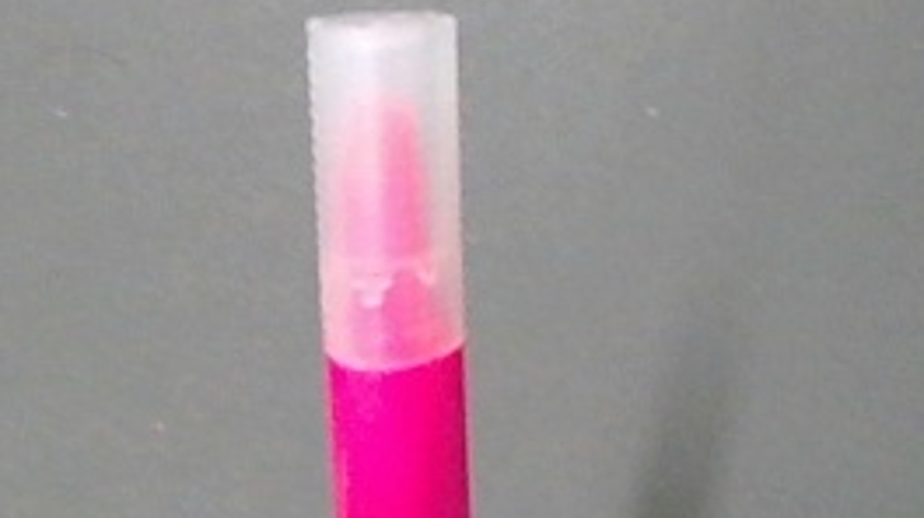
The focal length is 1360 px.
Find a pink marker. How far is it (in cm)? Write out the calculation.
Position in the image: (383, 71)
Edge pixels: (336, 509), (466, 505)
Size in pixels = √((466 − 336)² + (509 − 505)²) = 130 px
Real size ≈ 1.4 cm
Depth = focal length × real size ÷ size in pixels = 1360 × 1.4 ÷ 130 = 14.6 cm
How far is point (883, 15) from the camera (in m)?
0.372
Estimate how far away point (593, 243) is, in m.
0.325
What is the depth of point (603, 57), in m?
0.359
